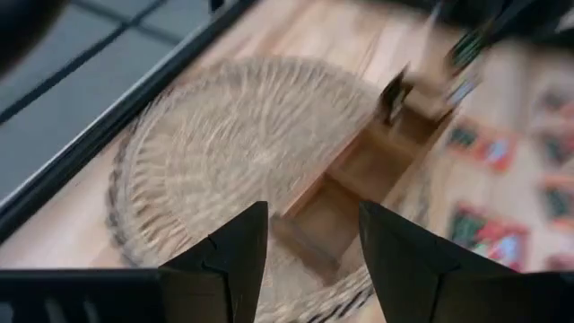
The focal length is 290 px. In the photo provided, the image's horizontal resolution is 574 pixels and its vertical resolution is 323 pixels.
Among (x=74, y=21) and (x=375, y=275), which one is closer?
(x=375, y=275)

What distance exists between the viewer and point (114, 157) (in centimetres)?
35.3

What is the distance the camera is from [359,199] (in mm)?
294

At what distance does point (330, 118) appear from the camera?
39.2 cm

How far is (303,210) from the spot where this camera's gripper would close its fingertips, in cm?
20.1

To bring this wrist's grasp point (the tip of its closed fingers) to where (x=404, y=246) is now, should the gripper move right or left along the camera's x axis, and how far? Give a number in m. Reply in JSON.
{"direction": "right", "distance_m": 0.018}

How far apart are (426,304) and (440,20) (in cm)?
59.5

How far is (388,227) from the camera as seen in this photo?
81mm

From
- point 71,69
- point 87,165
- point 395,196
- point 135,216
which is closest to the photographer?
point 395,196

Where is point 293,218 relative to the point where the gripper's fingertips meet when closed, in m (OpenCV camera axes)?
(-0.005, 0.036, 0.189)

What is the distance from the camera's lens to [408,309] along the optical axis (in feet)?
0.234

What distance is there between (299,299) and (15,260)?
0.937 ft

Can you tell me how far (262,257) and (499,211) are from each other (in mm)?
344

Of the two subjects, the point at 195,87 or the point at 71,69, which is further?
the point at 71,69

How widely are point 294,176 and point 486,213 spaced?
222mm

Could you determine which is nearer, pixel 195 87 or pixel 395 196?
pixel 395 196

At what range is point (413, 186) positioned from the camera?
340mm

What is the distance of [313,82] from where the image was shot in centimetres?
42.8

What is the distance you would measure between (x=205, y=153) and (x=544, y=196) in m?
0.409

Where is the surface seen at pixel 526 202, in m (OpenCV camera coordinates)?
(0.278, 0.045, 0.337)

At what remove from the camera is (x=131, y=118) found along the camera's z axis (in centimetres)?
38.4

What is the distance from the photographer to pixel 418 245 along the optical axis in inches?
2.73

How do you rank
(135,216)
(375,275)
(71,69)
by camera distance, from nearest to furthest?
(375,275), (135,216), (71,69)

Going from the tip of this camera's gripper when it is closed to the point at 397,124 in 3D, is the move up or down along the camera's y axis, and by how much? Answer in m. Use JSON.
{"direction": "up", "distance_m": 0.064}

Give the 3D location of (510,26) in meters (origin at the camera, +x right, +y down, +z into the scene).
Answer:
(0.194, -0.120, 0.250)

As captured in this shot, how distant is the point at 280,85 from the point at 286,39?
0.381 ft

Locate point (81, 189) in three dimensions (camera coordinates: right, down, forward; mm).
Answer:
(-239, 29, 331)
